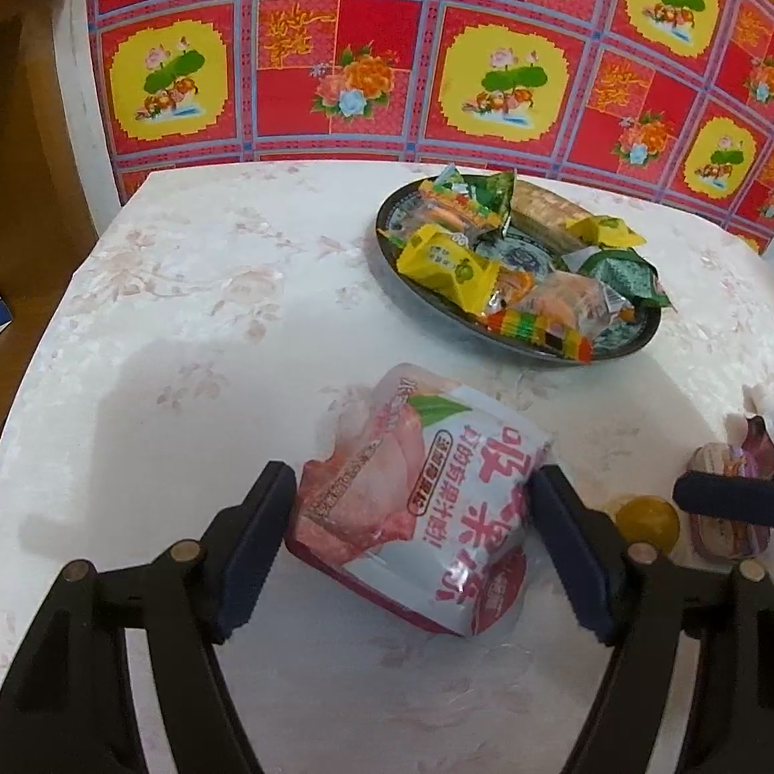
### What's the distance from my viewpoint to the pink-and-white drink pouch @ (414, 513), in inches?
about 4 in

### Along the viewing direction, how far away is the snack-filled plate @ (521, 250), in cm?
about 25 cm

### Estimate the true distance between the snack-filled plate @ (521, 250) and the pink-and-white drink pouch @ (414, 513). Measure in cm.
about 20 cm

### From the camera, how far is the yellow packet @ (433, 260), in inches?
about 7 in

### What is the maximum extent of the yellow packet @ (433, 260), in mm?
about 46 mm

